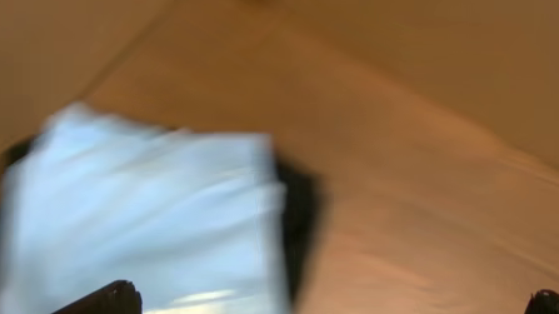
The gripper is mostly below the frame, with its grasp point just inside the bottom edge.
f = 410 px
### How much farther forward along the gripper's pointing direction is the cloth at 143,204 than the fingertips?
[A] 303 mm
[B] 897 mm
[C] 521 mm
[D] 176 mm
A

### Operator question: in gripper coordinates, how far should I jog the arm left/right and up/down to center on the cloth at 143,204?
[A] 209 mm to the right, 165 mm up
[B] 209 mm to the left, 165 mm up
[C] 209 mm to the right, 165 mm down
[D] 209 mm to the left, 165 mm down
D

